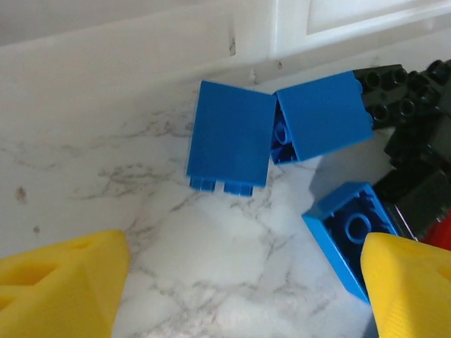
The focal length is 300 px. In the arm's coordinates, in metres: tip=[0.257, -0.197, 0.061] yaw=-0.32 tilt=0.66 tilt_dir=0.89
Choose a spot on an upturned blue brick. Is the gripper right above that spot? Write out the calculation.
Upturned blue brick: pixel (346, 232)
Going straight down, the gripper lands at: (217, 225)
Gap right in the picture ≈ 0.056 m
Gap up in the picture ≈ -0.001 m
Picture right, in the arm's axes = (cos(yaw), sin(yaw)) = (cos(-0.32), sin(-0.32)) = (0.949, -0.315)
Picture up, in the arm's axes = (-sin(yaw), cos(yaw)) = (0.315, 0.949)
Move = gap right · picture right + gap up · picture up = 0.056 · (0.949, -0.315) + (-0.001) · (0.315, 0.949) = (0.053, -0.019) m
Goal = tip + move = (0.257, -0.197) + (0.053, -0.019) = (0.310, -0.216) m
Distance to move = √(0.053² + (-0.019)²) = 0.056 m
Lined up (within 0.02 m)? 0.056 ≥ 0.02, so no
